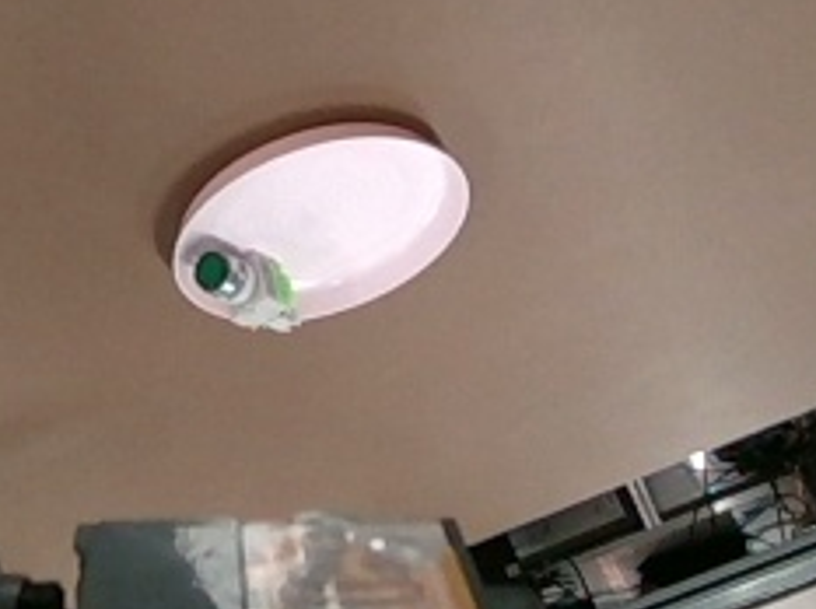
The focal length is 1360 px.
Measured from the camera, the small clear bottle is 835 millimetres away.
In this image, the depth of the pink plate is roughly 821 millimetres.
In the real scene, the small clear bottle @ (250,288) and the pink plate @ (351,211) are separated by 79 millimetres, point to point.
